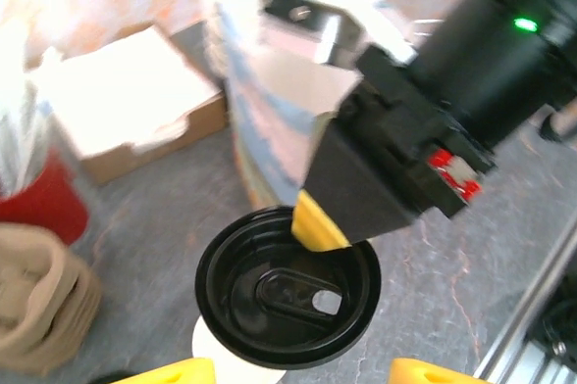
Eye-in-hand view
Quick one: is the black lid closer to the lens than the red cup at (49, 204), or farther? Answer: closer
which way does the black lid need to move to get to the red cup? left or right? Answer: left
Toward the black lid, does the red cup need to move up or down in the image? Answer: down
